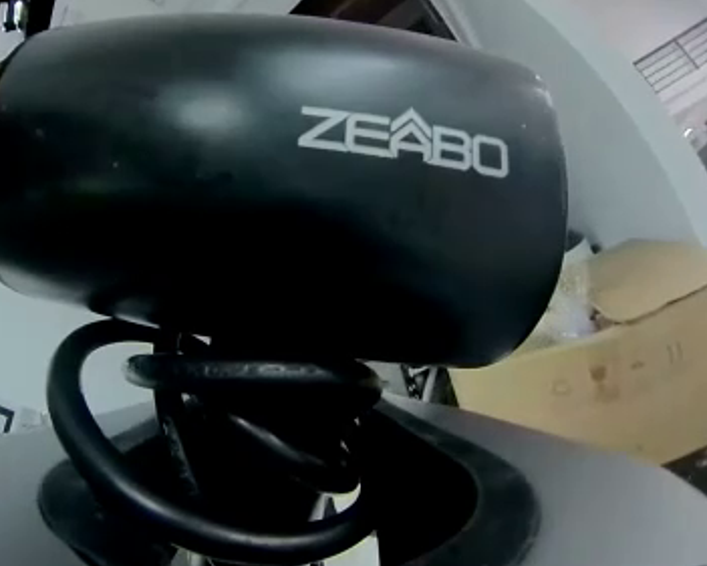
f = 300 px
Input: Tell me which of pixel x=512, y=17 and pixel x=49, y=33 is more distant from the lens.
Output: Pixel x=512, y=17.
Input: Please estimate how far pixel x=91, y=142 lies from pixel x=49, y=33. Answer in centimeters.
Output: 5.4 centimetres.
Input: Estimate depth: pixel x=131, y=7. Answer in centimeters.
Output: 82.4 centimetres.
